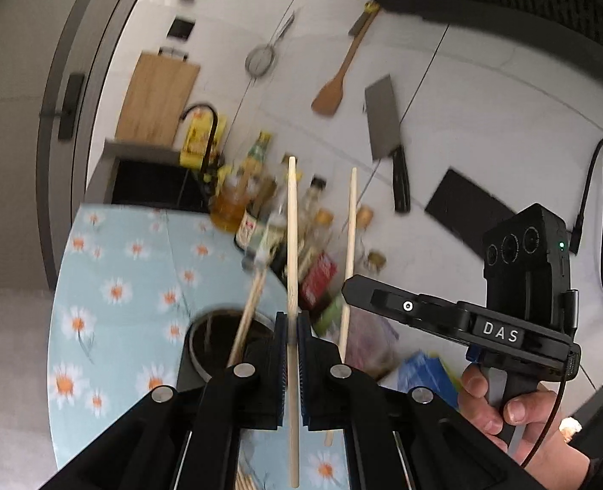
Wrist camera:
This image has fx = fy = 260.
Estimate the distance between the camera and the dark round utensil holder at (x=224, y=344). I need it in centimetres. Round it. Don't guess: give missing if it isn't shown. 25cm.
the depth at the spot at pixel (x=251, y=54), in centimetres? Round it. 81cm.
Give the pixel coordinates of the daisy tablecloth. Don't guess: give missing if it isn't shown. (x=114, y=293)
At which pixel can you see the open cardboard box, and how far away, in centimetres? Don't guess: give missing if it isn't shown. missing
